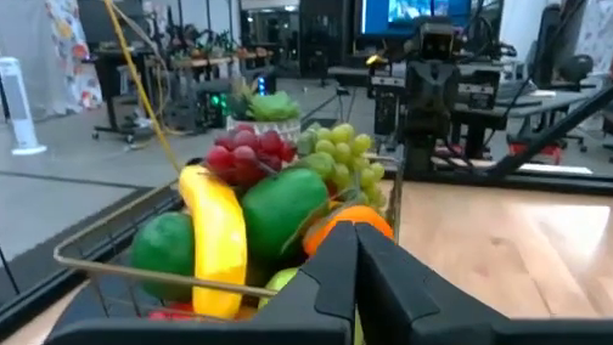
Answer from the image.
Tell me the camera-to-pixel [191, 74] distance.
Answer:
4.91 meters
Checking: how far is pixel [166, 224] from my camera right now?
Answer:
0.29 meters
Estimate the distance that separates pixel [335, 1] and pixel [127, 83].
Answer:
2.84 meters
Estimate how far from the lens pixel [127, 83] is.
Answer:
4.83 meters
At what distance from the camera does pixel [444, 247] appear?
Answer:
0.51 meters
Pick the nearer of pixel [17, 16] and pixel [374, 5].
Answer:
pixel [374, 5]
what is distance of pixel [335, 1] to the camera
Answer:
5.23 meters
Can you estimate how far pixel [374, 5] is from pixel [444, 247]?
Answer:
1.14 meters
